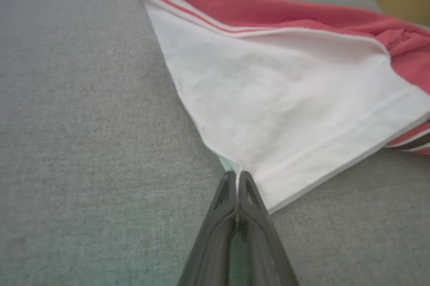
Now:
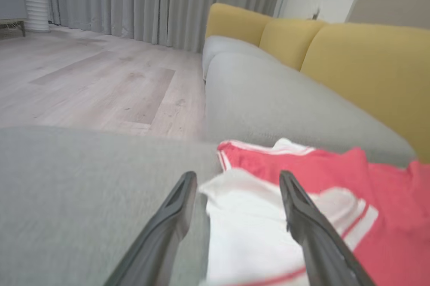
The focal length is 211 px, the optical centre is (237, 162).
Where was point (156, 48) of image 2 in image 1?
out of view
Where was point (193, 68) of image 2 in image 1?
out of view
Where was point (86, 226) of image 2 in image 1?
[26, 18]
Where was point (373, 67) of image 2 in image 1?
out of view
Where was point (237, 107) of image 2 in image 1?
out of view
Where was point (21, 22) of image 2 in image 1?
out of view
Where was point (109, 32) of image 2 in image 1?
out of view
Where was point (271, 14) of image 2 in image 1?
out of view
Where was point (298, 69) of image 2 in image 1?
out of view
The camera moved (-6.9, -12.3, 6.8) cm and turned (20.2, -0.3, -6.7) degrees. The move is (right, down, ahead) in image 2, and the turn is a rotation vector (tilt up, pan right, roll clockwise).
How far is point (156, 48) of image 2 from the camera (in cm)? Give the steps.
Same point in image 1: out of view, so can't triangulate
Depth ≈ 275.1 cm
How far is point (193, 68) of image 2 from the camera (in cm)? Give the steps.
Same point in image 1: out of view, so can't triangulate
Depth ≈ 223.9 cm
